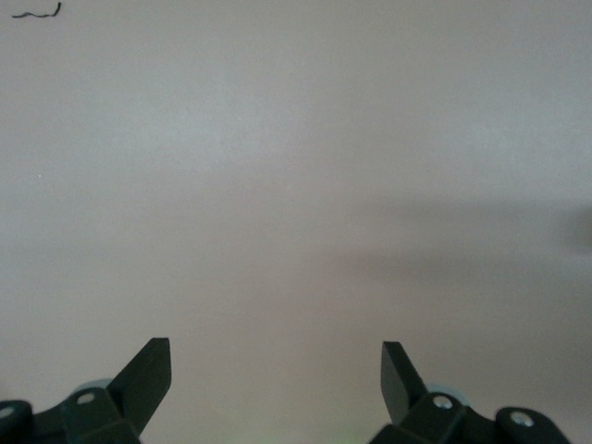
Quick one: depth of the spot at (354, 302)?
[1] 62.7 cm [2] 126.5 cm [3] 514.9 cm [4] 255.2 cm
[1] 62.7 cm
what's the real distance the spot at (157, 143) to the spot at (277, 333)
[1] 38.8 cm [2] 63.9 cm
[1] 38.8 cm
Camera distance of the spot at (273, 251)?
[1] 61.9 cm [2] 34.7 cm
[1] 61.9 cm
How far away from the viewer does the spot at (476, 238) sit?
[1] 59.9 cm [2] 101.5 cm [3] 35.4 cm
[1] 59.9 cm
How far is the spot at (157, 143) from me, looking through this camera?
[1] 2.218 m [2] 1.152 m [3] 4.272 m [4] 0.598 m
[4] 0.598 m
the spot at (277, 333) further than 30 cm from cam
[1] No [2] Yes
[2] Yes
